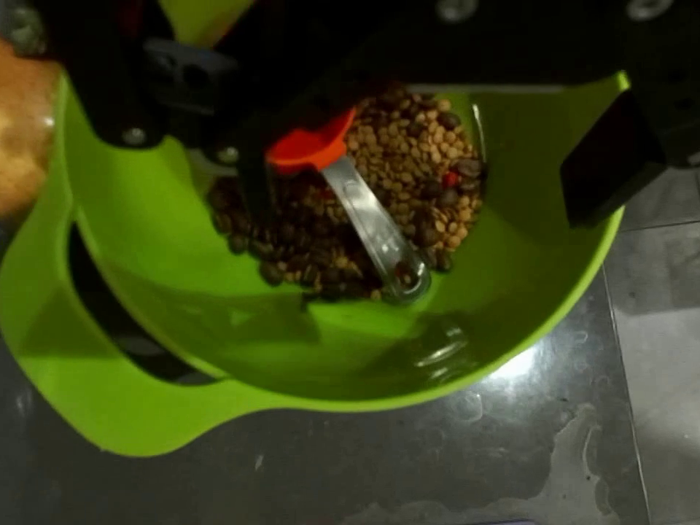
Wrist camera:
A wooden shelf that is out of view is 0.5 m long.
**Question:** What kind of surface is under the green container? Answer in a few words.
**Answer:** A dark, shiny tiled surface

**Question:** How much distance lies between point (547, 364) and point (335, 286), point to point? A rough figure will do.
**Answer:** 141 mm

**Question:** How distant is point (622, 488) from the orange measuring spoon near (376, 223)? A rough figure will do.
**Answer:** 219 mm

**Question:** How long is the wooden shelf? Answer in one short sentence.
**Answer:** The wooden shelf is 0.5 m long.

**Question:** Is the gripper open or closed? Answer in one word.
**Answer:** Open

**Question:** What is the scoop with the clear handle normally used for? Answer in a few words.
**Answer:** Scooping and measuring ingredients

